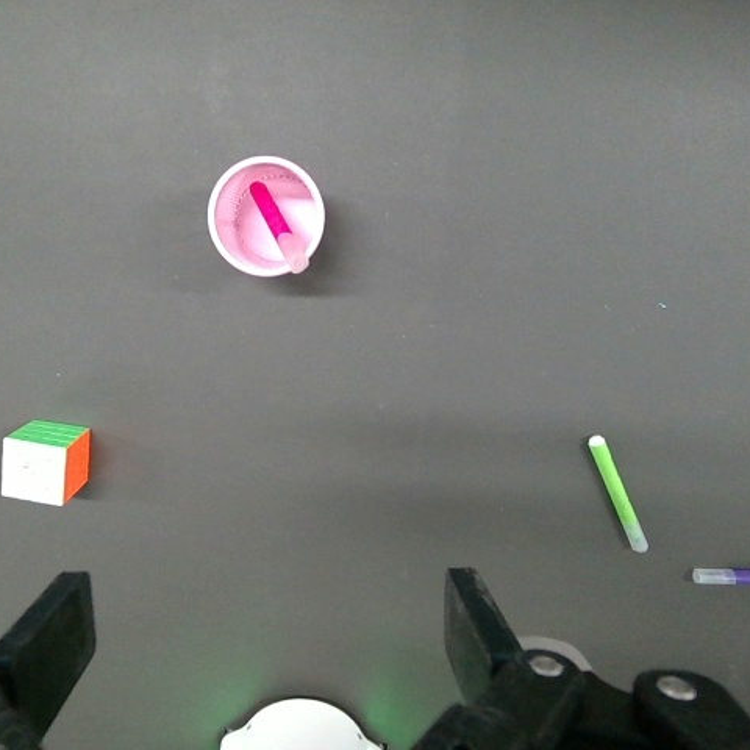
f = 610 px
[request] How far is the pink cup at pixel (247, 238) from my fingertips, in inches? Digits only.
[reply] 17.5
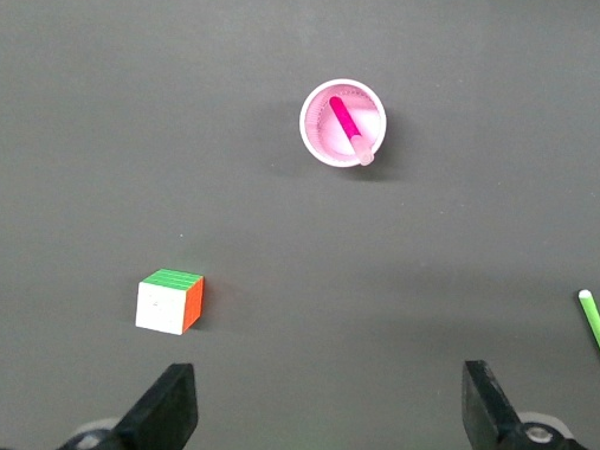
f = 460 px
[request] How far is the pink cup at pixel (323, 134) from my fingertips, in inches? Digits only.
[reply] 17.4
